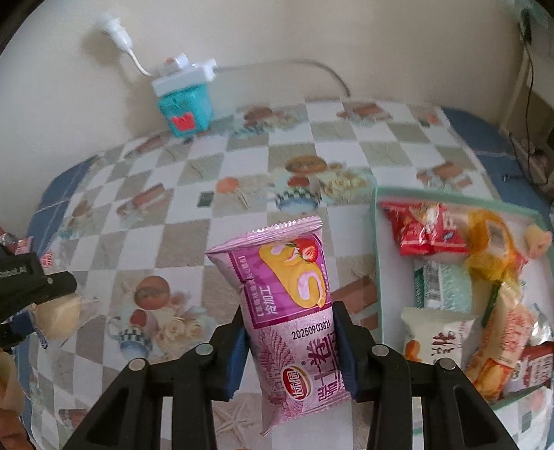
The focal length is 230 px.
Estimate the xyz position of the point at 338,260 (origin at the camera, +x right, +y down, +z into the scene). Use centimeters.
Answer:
(5.9, 3.4, 21.6)

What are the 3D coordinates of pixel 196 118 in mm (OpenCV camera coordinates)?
(-144, -191, 365)

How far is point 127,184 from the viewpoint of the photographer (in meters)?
0.342

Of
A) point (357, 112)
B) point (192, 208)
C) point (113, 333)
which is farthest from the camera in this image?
point (357, 112)

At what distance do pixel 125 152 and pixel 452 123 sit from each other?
0.690 metres

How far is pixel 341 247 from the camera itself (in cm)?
22.3

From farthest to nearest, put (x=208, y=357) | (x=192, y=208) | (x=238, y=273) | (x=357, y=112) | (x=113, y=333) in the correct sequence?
(x=357, y=112), (x=192, y=208), (x=113, y=333), (x=238, y=273), (x=208, y=357)

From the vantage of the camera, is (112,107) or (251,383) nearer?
(251,383)

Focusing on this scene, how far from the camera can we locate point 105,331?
19.8 cm

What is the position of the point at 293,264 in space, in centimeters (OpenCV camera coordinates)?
(0.7, 1.6, 9.4)

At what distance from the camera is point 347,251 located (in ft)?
0.721

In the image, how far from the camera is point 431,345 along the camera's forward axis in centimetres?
12.5

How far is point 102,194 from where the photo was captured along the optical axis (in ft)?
1.127

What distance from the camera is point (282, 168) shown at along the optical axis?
29.8 centimetres

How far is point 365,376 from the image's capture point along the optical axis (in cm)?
5.9

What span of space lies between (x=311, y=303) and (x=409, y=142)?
0.336m

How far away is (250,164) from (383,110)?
27.1 cm

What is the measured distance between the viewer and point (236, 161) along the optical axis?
32.0 cm

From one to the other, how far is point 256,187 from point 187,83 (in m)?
0.232

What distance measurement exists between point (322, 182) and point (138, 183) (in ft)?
0.971

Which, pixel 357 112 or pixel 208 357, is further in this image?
pixel 357 112

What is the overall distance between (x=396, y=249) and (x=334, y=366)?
0.537 ft
